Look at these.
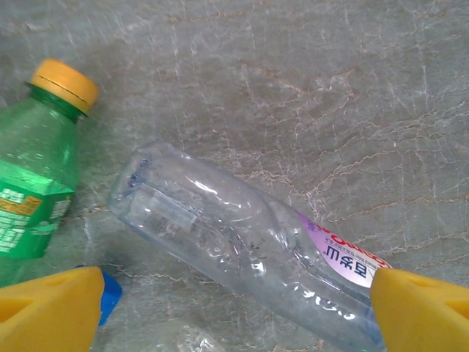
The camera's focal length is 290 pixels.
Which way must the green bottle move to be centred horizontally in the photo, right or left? right
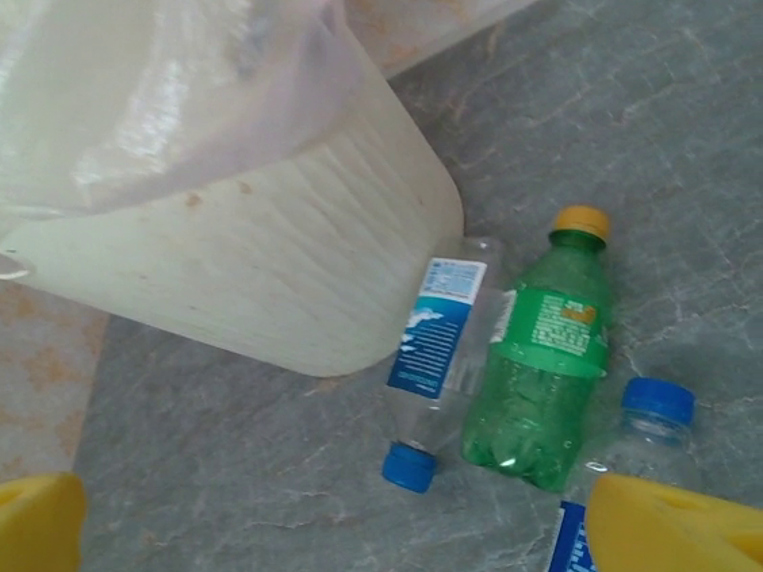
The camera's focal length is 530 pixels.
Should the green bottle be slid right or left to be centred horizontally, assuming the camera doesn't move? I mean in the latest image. left
